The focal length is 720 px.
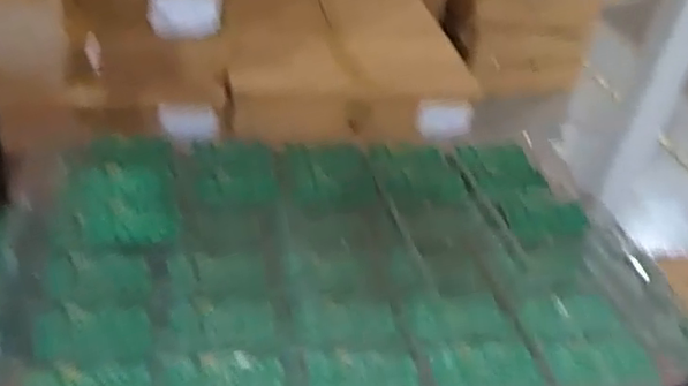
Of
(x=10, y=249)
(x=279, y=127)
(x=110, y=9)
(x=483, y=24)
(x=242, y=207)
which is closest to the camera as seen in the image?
(x=10, y=249)

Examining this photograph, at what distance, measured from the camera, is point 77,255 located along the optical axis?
687 millimetres

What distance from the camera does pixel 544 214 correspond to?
2.783 feet

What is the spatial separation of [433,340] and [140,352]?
10.40 inches

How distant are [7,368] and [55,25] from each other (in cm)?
75.0

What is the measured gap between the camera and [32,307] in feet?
2.02

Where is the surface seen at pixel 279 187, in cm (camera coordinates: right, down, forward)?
(-7.5, -0.7, 82.0)

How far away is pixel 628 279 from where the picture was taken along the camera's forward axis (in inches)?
30.36

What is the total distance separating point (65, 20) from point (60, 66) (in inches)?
3.08

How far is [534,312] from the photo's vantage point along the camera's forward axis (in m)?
0.72

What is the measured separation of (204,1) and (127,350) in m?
0.76

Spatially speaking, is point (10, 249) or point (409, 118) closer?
point (10, 249)

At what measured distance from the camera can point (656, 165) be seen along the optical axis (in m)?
2.38

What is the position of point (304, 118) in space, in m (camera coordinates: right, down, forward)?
(-0.081, -0.150, 1.439)

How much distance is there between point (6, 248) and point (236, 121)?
708 millimetres

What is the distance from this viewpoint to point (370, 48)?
63.24 inches

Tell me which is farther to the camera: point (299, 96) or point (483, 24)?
point (483, 24)

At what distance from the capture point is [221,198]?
2.553 ft

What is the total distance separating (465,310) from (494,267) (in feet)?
0.28

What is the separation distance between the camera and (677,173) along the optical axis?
2391 mm

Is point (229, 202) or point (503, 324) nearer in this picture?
point (503, 324)

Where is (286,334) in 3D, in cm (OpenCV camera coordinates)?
(-5.3, 12.8, 64.6)

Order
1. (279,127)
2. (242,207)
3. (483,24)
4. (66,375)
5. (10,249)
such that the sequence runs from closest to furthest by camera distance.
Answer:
(66,375)
(10,249)
(242,207)
(279,127)
(483,24)
